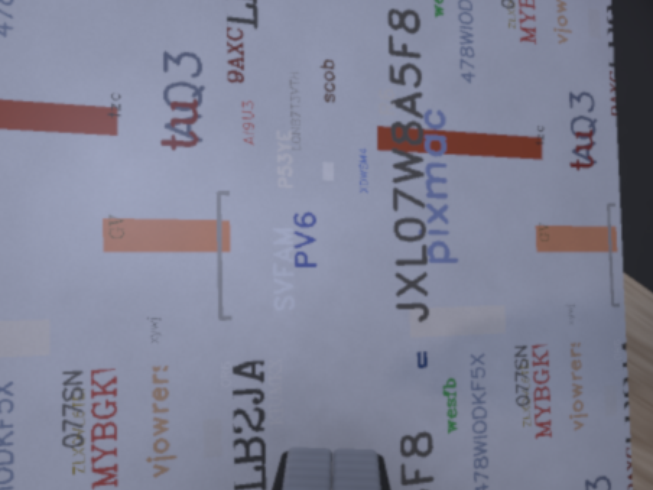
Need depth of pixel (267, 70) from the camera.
About 139 mm.
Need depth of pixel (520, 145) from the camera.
About 156 mm.
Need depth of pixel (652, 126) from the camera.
About 170 mm.
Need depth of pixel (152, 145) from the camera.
About 129 mm.
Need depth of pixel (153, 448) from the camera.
About 119 mm.
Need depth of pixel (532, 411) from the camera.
About 145 mm.
